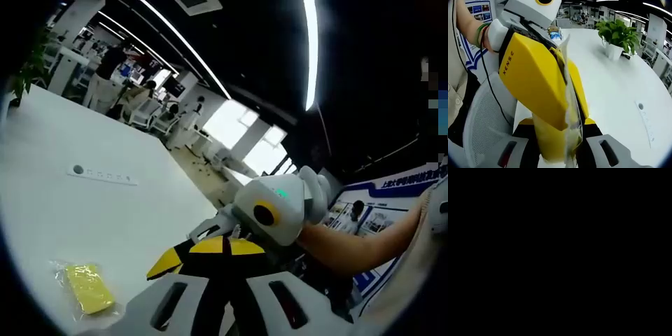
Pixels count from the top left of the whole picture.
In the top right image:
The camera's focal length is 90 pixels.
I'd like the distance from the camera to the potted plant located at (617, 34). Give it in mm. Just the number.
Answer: 391
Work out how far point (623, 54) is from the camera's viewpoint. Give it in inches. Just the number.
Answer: 23.8
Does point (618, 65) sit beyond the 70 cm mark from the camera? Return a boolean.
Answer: False
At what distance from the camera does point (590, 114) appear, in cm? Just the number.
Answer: 30.5
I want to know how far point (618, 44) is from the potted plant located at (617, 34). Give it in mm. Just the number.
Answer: 85
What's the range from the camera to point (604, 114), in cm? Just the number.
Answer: 30.0
